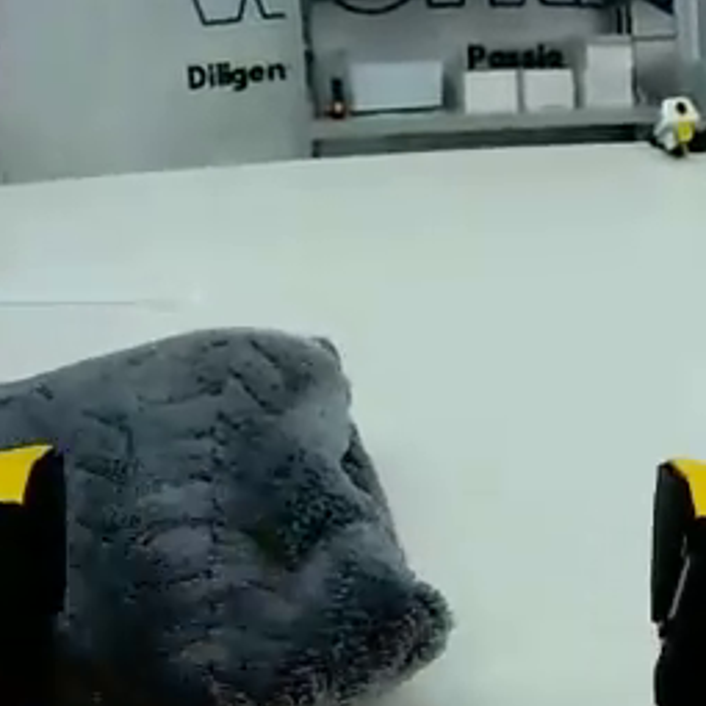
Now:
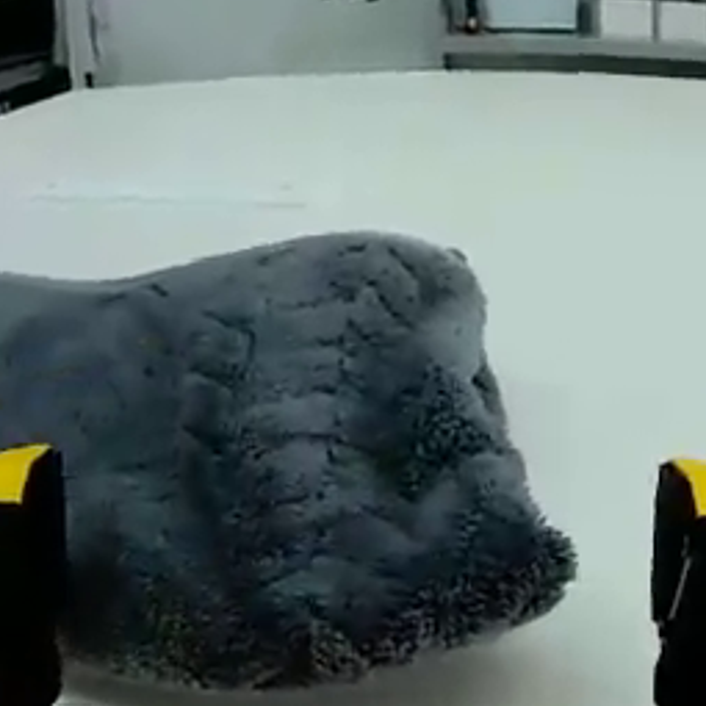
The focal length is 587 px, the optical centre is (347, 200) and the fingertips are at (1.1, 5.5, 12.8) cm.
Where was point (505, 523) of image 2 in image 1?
[375, 582]
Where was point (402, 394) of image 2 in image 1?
[273, 477]
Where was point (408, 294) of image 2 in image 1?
[272, 383]
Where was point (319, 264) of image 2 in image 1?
[187, 361]
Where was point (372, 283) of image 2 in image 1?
[237, 376]
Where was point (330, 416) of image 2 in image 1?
[209, 501]
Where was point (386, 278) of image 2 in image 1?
[249, 370]
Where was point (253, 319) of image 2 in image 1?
[128, 416]
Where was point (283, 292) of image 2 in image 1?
[154, 389]
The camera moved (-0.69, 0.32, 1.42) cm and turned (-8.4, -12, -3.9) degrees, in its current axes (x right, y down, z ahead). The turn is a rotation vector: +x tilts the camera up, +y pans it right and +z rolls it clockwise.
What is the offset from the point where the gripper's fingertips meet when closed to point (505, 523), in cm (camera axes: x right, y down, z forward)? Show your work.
Same point in image 1: (375, 582)
Lens distortion: too large to triangulate
Depth by eye ≈ 9.4 cm
Right of the camera ≈ 2.9 cm
Down from the camera ≈ 6.0 cm
Offset = (right, down, depth) − fingertips = (2.9, 6.0, 9.4) − (1.1, 5.5, 12.8) = (1.8, 0.5, -3.4) cm
Would the fingertips close on that exact spot? maybe
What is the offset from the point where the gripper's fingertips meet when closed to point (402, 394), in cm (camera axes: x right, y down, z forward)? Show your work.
Same point in image 1: (273, 477)
Lens distortion: too large to triangulate
Depth by eye ≈ 14.8 cm
Right of the camera ≈ 1.5 cm
Down from the camera ≈ 5.1 cm
Offset = (right, down, depth) − fingertips = (1.5, 5.1, 14.8) − (1.1, 5.5, 12.8) = (0.4, -0.4, 2.0) cm
Would the fingertips close on that exact spot? no
